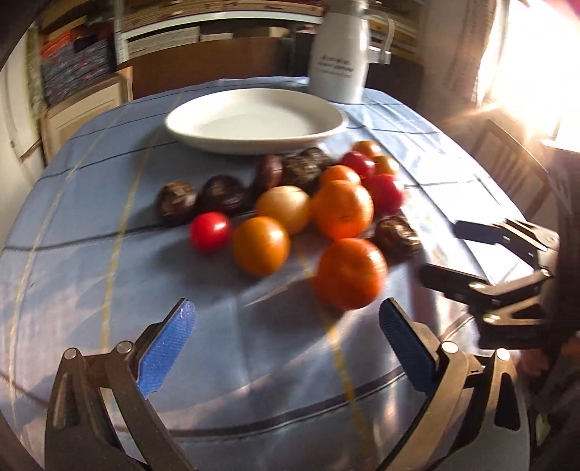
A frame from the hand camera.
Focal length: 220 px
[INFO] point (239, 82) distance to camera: 51 centimeters.
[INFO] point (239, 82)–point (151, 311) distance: 63 centimeters.
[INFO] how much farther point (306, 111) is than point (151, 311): 21 centimeters.
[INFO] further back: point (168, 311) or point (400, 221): Point (400, 221).
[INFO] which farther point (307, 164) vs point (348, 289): Point (307, 164).
